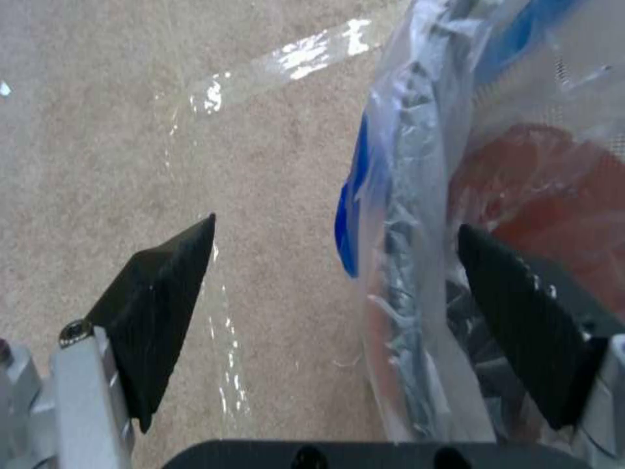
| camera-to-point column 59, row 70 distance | 41.9 cm |
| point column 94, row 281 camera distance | 35.8 cm |
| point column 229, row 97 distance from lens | 40.8 cm |
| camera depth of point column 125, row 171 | 38.7 cm |
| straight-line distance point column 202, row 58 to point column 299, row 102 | 14.0 cm |
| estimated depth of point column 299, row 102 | 40.4 cm |
